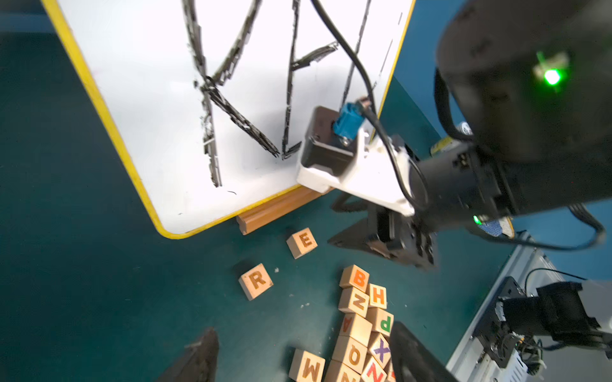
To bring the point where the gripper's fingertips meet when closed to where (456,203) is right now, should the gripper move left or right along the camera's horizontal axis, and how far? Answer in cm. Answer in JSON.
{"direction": "right", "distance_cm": 11.0}

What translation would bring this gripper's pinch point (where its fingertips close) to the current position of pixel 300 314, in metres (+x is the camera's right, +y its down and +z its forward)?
(-0.002, 0.091, 0.195)

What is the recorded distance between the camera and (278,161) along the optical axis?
0.837 feet

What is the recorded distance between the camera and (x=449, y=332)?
0.369 metres

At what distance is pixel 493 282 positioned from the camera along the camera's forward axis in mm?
459

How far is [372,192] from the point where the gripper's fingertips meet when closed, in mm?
96

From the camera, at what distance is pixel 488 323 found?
393mm

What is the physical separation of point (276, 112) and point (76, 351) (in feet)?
0.945

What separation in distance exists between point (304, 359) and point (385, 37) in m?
0.368

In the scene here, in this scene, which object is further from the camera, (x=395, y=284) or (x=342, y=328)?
(x=395, y=284)

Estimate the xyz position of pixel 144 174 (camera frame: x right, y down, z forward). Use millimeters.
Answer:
(-126, -21, 171)

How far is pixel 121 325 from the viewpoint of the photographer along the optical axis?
22.1 cm

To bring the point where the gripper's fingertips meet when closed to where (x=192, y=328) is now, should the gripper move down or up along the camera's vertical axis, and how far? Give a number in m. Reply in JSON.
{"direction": "down", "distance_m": 0.082}

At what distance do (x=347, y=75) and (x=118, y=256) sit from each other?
32.7 cm

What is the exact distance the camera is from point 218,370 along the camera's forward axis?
23.6 cm

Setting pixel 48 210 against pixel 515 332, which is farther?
pixel 515 332

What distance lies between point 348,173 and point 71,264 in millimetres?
296

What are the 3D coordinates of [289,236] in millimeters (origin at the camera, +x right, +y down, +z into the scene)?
(-19, 49, 327)

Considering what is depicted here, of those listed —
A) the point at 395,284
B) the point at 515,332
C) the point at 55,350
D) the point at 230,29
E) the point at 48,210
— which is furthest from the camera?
the point at 515,332

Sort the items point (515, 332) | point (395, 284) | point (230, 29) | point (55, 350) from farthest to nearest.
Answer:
point (515, 332) > point (395, 284) > point (55, 350) > point (230, 29)

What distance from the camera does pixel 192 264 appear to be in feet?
0.870

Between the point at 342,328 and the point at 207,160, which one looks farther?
the point at 342,328

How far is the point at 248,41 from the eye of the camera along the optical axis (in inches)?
6.61

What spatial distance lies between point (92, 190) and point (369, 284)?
1.237 ft

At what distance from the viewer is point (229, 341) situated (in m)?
0.249

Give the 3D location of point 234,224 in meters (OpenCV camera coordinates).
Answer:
(-0.096, 0.030, 0.302)
